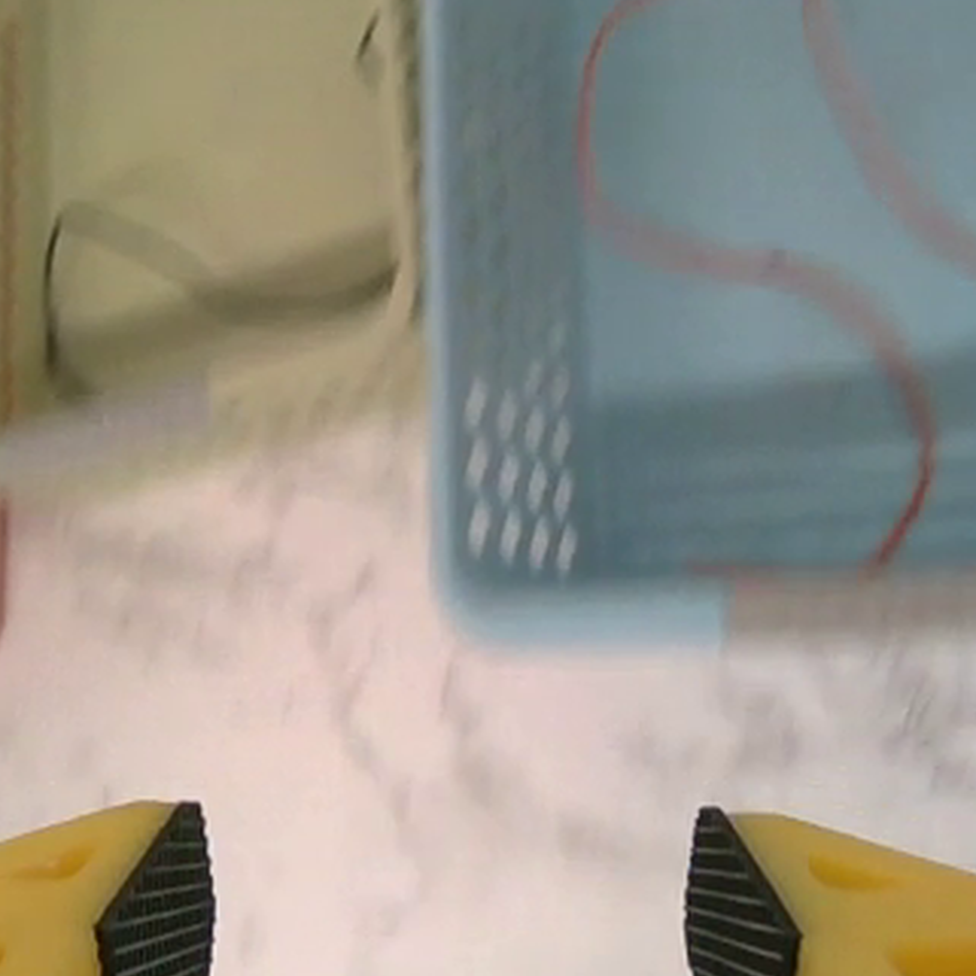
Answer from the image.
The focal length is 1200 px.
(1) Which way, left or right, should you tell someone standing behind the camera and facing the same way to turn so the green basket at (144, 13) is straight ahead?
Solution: left
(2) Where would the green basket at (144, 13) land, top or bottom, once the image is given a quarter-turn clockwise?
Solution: top
